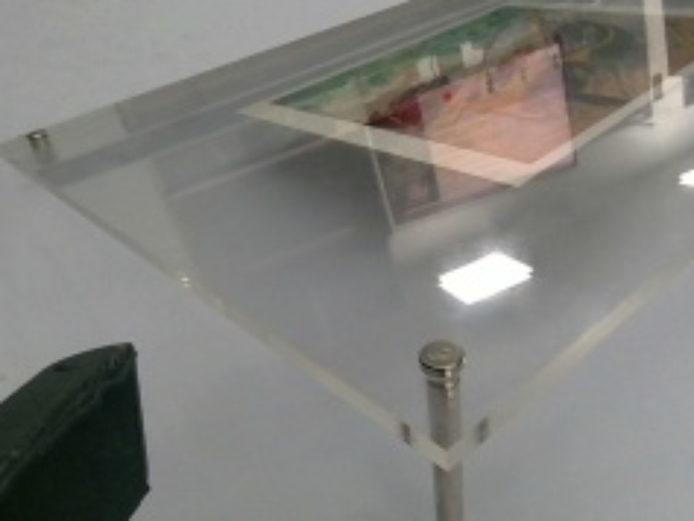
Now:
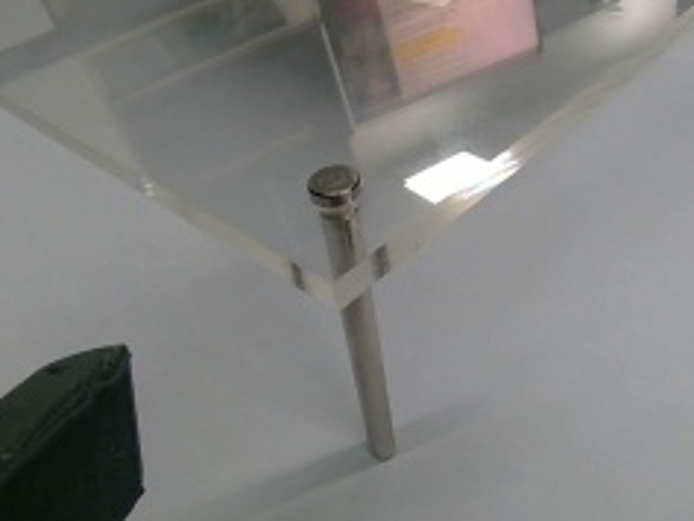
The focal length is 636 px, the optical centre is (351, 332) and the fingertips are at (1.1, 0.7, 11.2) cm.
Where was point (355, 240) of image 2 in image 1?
[456, 403]
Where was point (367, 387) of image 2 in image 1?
out of view
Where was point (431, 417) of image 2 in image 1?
out of view
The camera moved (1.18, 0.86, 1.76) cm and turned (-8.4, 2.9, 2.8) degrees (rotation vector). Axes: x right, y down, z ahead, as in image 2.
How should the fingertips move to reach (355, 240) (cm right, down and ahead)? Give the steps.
In image 1: (456, 403)
Lens distortion: small
With the camera's turn undone = (456, 403) rotated by (8.4, -2.9, -2.8) degrees = (424, 305)
Disparity in x = 424 − 355 = 69 px
Pixels from centre = 424 − 351 = 73 px
Depth = (focal length × move right − pixels from centre × move ahead) ÷ disparity = (636 × 1.18 − 73 × 1.76) ÷ 69 = (750.48 − 128.48) ÷ 69 = 622 ÷ 69 = 9.0 cm
Right of the camera = (x − centre x) × depth ÷ focal length = (355 − 351) × 9.0 ÷ 636 = 0.1 cm
Down from the camera = (y − centre y) × depth ÷ focal length = (240 − 332) × 9.0 ÷ 636 = -1.3 cm
From the fingertips = (right, down, depth) − fingertips = (0.1, -1.3, 9.0) − (1.1, 0.7, 11.2) = (-1.0, -2.0, -2.2) cm
Between the fingers? no
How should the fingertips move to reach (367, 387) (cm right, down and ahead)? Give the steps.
In image 1: out of view, so can't triangulate
Depth ≈ 12.3 cm
Right of the camera = (x − centre x) × depth ÷ focal length = (367 − 351) × 12.3 ÷ 636 = 0.3 cm
Down from the camera = (y − centre y) × depth ÷ focal length = (387 − 332) × 12.3 ÷ 636 = 1.1 cm
From the fingertips = (right, down, depth) − fingertips = (0.3, 1.1, 12.3) − (1.1, 0.7, 11.2) = (-0.8, 0.4, 1.1) cm
Between the fingers? maybe
